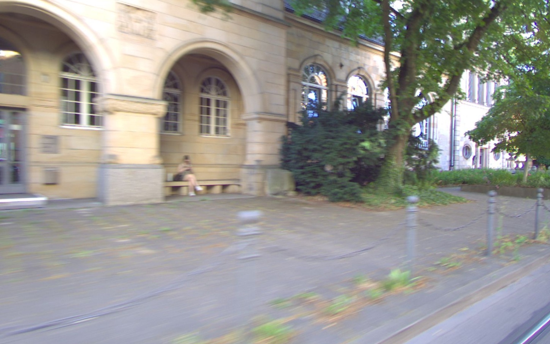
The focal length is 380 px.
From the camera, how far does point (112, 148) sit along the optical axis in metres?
9.81

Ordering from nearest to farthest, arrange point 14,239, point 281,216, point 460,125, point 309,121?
point 14,239 → point 281,216 → point 309,121 → point 460,125

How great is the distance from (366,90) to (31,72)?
17789 millimetres

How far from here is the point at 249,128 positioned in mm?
13238

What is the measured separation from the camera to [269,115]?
13.1 metres

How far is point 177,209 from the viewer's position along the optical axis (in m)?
9.20

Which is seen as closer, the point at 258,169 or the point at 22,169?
the point at 22,169

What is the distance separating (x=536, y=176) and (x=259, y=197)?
53.1 ft

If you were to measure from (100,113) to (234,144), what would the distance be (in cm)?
566

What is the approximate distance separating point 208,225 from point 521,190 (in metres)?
16.7

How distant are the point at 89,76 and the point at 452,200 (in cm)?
1254

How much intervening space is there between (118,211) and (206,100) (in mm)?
8294

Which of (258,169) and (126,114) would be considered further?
(258,169)

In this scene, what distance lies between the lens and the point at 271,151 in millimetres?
13232

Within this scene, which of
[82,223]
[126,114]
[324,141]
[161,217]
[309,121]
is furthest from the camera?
[309,121]

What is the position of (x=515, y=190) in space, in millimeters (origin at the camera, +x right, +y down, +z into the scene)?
(11451, 826, 18156)

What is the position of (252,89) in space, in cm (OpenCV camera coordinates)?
(-78, -272, 1287)

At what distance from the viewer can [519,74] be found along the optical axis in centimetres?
1559

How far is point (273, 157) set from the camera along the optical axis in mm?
13307

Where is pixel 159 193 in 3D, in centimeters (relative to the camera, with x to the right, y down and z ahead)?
(-326, 59, 1055)

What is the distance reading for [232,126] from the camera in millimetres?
14840

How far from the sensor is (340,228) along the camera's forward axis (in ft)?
25.2

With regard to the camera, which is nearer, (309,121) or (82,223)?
(82,223)
